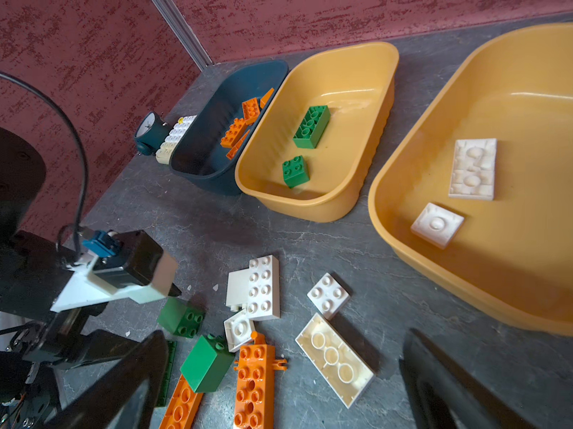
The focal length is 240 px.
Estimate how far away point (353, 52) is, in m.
0.341
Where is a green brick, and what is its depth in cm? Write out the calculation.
Location: (206, 365)
Edges: (189, 353), (224, 374)
Span in pixels = √((224 − 189)² + (374 − 353)²) = 41 px
Physical span ≈ 4.3 cm
Distance = focal length × physical span ÷ span in pixels = 240 × 4.3 ÷ 41 = 25.2 cm
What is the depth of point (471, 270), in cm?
20.9
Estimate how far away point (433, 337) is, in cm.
20.1
